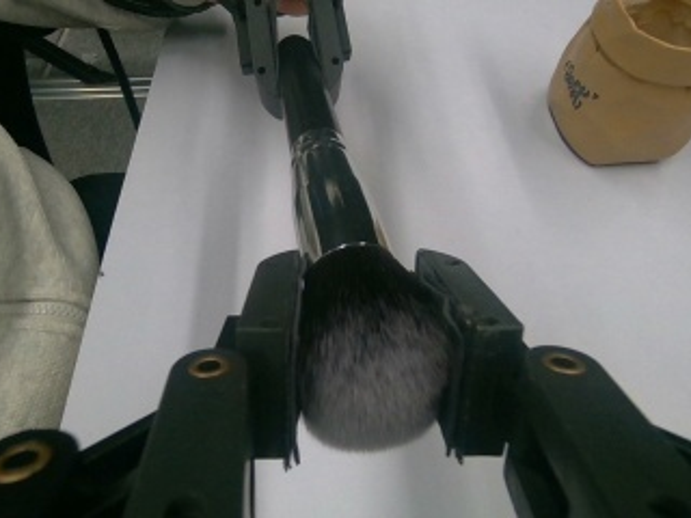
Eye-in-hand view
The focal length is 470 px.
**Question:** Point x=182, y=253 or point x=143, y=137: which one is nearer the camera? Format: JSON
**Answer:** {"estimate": "point x=182, y=253"}

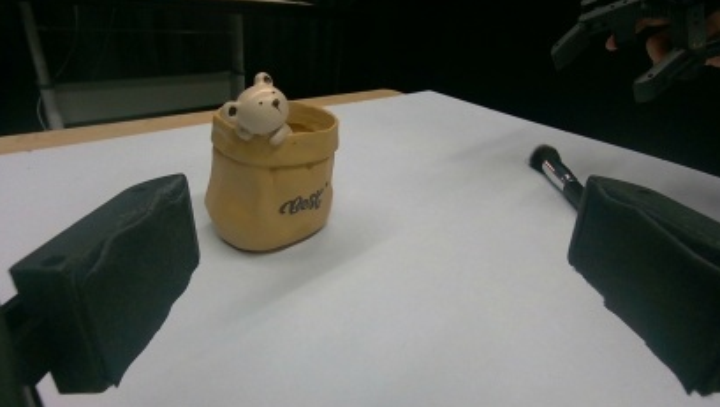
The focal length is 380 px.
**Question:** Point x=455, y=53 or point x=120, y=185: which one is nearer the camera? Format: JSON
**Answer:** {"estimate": "point x=120, y=185"}

